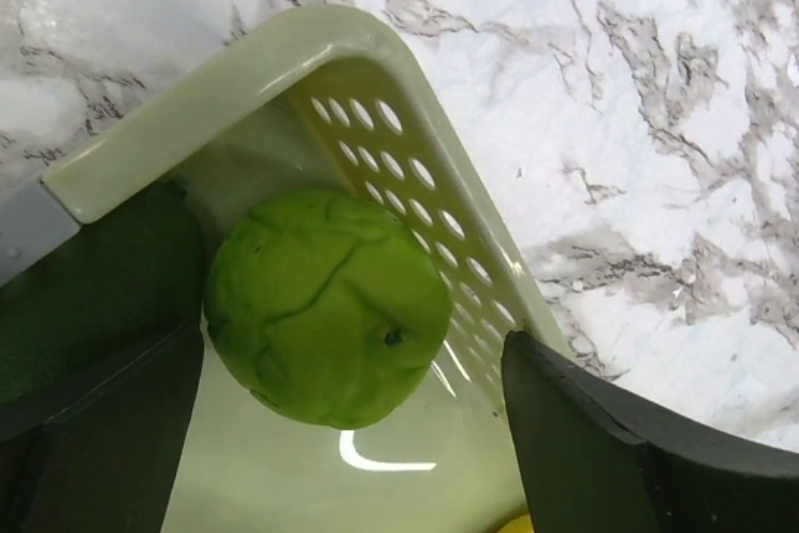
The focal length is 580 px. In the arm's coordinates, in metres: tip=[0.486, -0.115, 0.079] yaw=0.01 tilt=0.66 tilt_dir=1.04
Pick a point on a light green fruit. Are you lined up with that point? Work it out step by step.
Light green fruit: pixel (329, 306)
Spot straight below the gripper: (346, 345)
Gap right in the image ≈ -0.006 m
Gap up in the image ≈ 0.014 m
Image right, in the arm's axes = (cos(yaw), sin(yaw)) = (cos(0.01), sin(0.01)) = (1.000, 0.010)
Image up, in the arm's axes = (-sin(yaw), cos(yaw)) = (-0.010, 1.000)
Move = gap right · image right + gap up · image up = -0.006 · (1.000, 0.010) + 0.014 · (-0.010, 1.000) = (-0.006, 0.014) m
Target = tip + move = (0.486, -0.115) + (-0.006, 0.014) = (0.480, -0.101) m
Distance to move = √((-0.006)² + 0.014²) = 0.015 m
Lined up (within 0.02 m)? 0.015 < 0.02, so yes
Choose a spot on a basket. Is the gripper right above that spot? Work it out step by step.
Basket: pixel (329, 523)
Spot straight below the gripper: (346, 345)
Gap right in the image ≈ 0.011 m (as if seen from straight overhead; perspective puts the point's pixel left of the landing spot)
Gap up in the image ≈ -0.108 m
Image right, in the arm's axes = (cos(yaw), sin(yaw)) = (cos(0.01), sin(0.01)) = (1.000, 0.010)
Image up, in the arm's axes = (-sin(yaw), cos(yaw)) = (-0.010, 1.000)
Move = gap right · image right + gap up · image up = 0.011 · (1.000, 0.010) + (-0.108) · (-0.010, 1.000) = (0.012, -0.108) m
Target = tip + move = (0.486, -0.115) + (0.012, -0.108) = (0.498, -0.223) m
Distance to move = √(0.012² + (-0.108)²) = 0.109 m
Lined up (within 0.02 m)? 0.109 ≥ 0.02, so no
